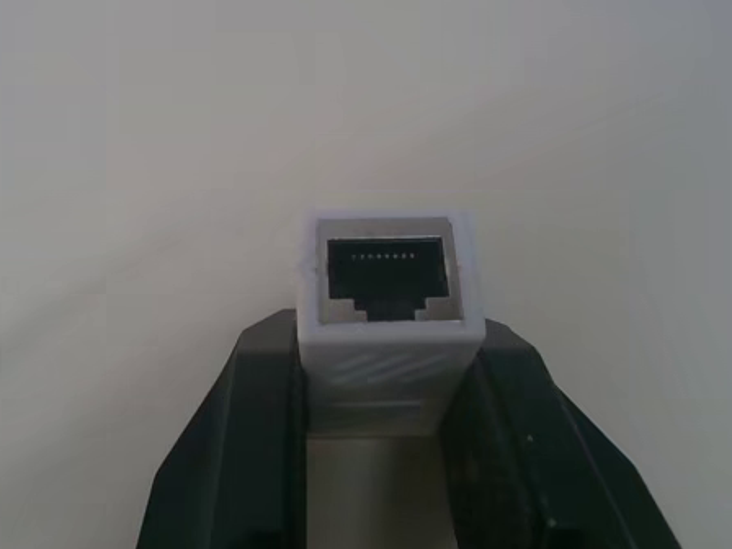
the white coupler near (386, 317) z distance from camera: 77 mm
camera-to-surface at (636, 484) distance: 64 mm
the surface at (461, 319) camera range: 75 mm
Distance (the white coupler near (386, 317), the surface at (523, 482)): 24 mm
